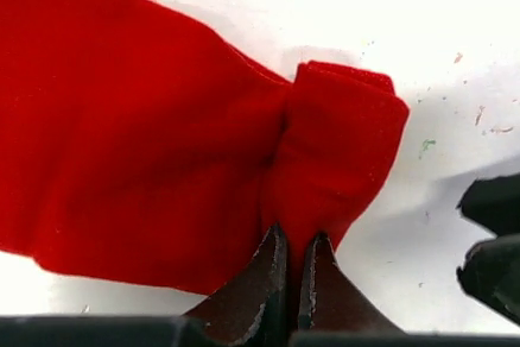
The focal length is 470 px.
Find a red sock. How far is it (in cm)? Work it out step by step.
Pixel: (121, 147)
Edges: (70, 272), (175, 12)
Size in pixels = √((175 - 70)² + (272 - 12)²) = 280 px
True size ≈ 8.2 cm
Depth = focal length · true size / size in pixels = 470 · 8.2 / 280 = 13.8 cm
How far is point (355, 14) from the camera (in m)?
0.17
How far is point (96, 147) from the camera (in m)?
0.13
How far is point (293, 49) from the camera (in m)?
0.16
